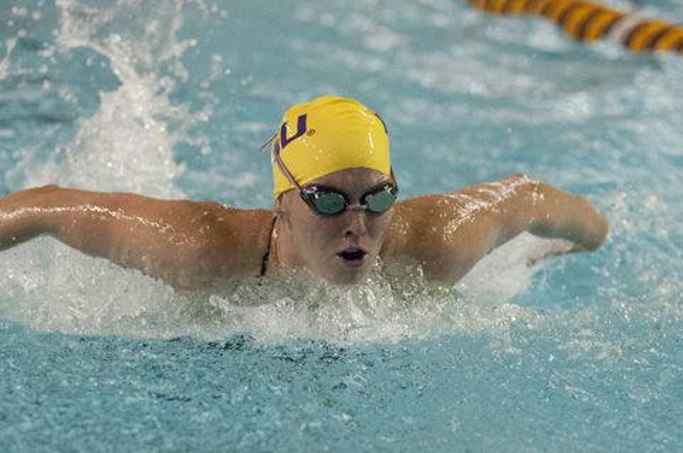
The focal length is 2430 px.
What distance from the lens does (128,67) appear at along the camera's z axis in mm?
10062

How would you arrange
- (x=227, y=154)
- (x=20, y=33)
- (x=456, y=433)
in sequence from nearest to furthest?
1. (x=456, y=433)
2. (x=227, y=154)
3. (x=20, y=33)

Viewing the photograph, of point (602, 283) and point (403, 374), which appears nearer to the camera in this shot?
point (403, 374)

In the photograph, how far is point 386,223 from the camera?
234 inches

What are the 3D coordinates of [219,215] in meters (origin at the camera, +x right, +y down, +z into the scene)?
(-0.32, -0.03, 6.33)

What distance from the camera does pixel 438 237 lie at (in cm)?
645

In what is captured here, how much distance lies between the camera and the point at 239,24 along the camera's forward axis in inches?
472

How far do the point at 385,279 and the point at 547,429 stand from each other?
835 millimetres

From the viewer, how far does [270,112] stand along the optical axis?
10.2 meters

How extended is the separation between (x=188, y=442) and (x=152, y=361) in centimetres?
68

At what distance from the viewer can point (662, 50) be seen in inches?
456

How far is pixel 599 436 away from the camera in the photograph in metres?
5.74

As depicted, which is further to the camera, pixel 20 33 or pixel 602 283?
pixel 20 33

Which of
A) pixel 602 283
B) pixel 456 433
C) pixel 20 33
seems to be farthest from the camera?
pixel 20 33

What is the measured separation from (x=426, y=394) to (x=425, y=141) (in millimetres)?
3946

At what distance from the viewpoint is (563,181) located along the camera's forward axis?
9302mm

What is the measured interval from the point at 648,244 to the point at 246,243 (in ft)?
7.61

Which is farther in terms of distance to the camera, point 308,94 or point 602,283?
point 308,94

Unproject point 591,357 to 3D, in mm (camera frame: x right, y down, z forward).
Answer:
(662, 346, 6458)

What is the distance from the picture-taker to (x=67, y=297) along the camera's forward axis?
22.5ft

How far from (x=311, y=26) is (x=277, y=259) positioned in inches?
238

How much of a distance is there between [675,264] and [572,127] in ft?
7.55

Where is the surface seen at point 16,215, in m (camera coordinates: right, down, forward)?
(-0.83, -0.03, 6.16)
